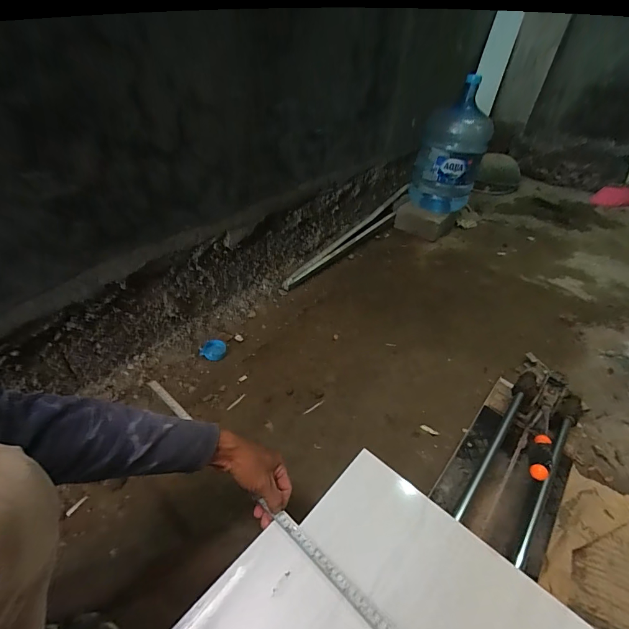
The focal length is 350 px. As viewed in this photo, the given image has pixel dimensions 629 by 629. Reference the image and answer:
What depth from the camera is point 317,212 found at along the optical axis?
4.372 ft

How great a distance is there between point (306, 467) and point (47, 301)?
57.8cm

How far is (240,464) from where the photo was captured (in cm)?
50.3

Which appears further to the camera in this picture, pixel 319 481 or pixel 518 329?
pixel 518 329

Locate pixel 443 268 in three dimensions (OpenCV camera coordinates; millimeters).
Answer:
(546, -193, 1502)

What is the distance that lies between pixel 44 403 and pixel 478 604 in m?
0.604

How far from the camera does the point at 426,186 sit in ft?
5.359

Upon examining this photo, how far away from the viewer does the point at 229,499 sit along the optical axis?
671 mm

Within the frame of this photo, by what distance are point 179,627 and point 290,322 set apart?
0.769 m

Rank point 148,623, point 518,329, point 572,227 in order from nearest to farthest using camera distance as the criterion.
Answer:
point 148,623 < point 518,329 < point 572,227

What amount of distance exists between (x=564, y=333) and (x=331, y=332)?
2.597 ft

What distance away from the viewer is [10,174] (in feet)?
1.706

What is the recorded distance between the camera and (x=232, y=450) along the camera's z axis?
503mm

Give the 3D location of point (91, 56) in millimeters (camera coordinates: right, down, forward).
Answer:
(-299, -347, 477)

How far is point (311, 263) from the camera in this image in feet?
4.347

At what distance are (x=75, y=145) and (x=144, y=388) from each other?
536 mm

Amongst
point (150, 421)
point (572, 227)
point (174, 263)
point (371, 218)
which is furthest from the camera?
point (572, 227)

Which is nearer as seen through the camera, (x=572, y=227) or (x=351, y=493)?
(x=351, y=493)

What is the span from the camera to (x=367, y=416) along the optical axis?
2.778 ft

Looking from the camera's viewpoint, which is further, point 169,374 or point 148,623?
point 169,374

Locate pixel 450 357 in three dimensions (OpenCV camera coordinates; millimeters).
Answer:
(415, 132, 1083)

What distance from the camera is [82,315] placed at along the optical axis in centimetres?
71.0

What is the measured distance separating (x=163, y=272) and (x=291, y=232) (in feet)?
1.689
